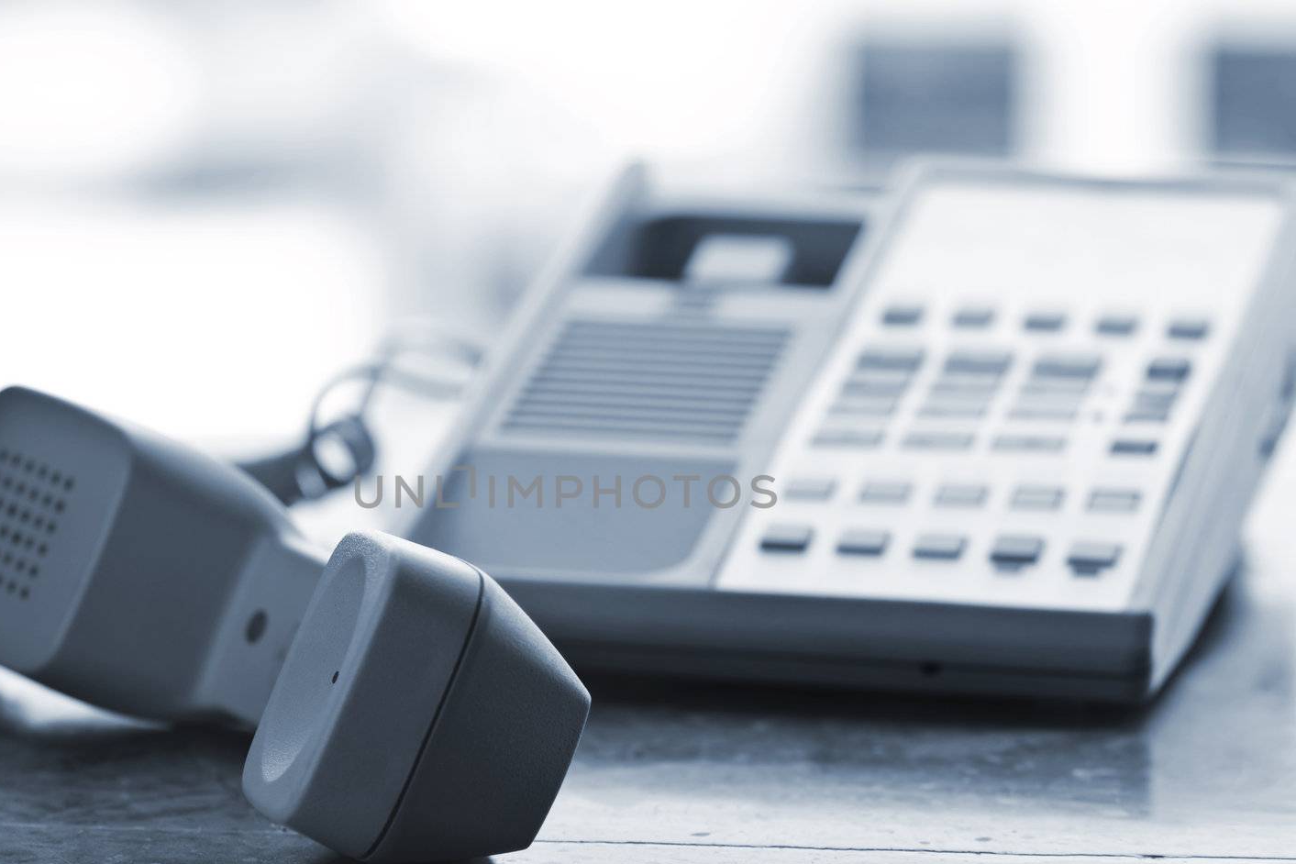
[request] I'd like the distance from the camera to the speaker hole grille at (14, 523).
A. 406 mm
B. 719 mm
[reply] B. 719 mm
[request] How far off is the speaker hole grille at (14, 523) from the row of phone buttons at (943, 547)?
A. 136 mm
B. 80 mm
C. 232 mm
[reply] C. 232 mm
[request] If I'm looking through this camera, how far away is the phone keypad?
A. 811 mm
B. 1468 mm
C. 2657 mm
[reply] A. 811 mm
[request] Work out how far the phone keypad at (1004, 404) is from the vented speaker grille on base at (649, 381).
A. 178 mm
B. 102 mm
[reply] B. 102 mm
